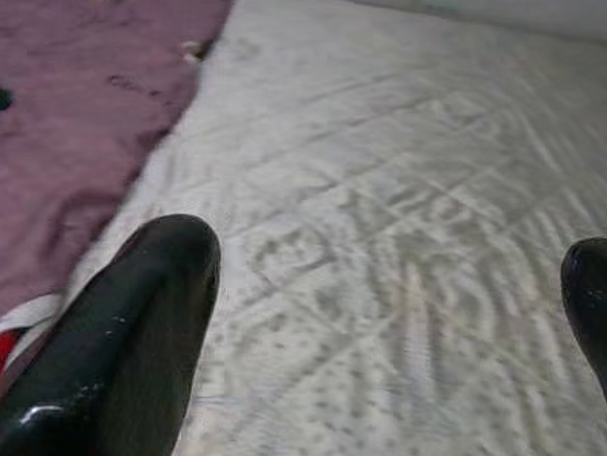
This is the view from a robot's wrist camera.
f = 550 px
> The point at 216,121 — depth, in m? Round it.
I'd estimate 0.79 meters.
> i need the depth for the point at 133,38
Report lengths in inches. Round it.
Approximately 35 inches.
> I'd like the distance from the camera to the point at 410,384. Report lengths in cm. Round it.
Approximately 47 centimeters.
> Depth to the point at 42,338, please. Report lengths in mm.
Looks like 68 millimeters.
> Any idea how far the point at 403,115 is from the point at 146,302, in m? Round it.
I get 0.84 meters.
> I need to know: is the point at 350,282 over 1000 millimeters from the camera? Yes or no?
No
